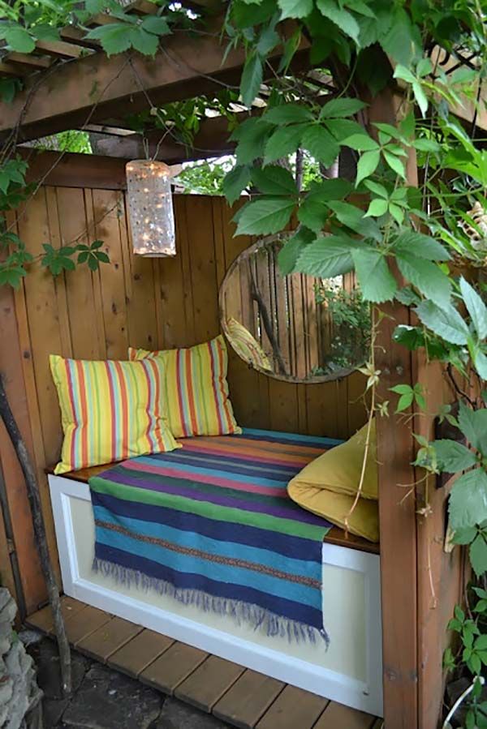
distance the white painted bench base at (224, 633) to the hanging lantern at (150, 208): 5.0 feet.
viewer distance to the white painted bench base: 9.7 feet.
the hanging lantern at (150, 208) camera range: 10.4 feet.
